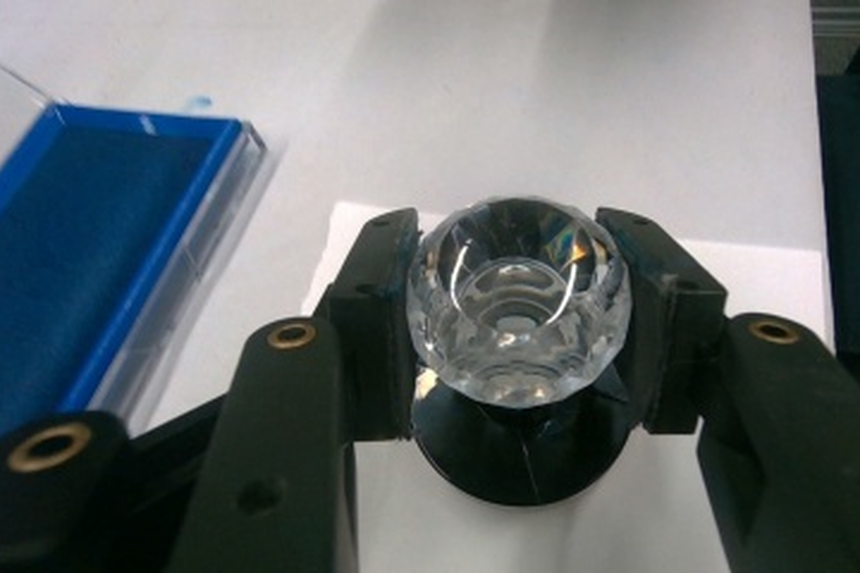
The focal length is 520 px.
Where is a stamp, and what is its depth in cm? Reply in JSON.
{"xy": [519, 313], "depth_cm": 8.4}
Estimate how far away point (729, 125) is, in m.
0.167
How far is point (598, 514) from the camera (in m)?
0.122
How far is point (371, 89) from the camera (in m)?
0.198
